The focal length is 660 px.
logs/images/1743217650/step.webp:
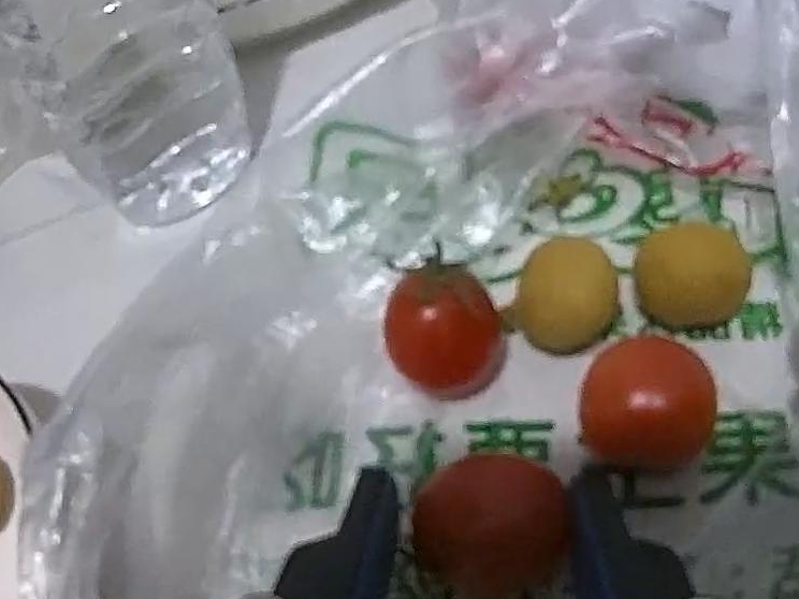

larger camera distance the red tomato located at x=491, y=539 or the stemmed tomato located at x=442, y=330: The stemmed tomato
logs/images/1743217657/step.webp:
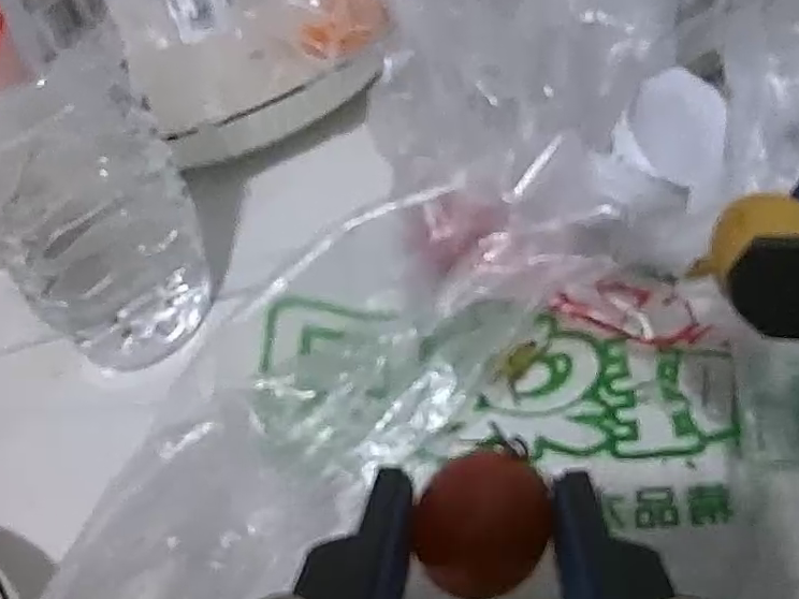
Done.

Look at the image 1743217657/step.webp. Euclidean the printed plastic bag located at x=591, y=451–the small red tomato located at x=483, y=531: 6.4 cm
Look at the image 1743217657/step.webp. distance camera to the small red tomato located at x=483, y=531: 10.9 cm
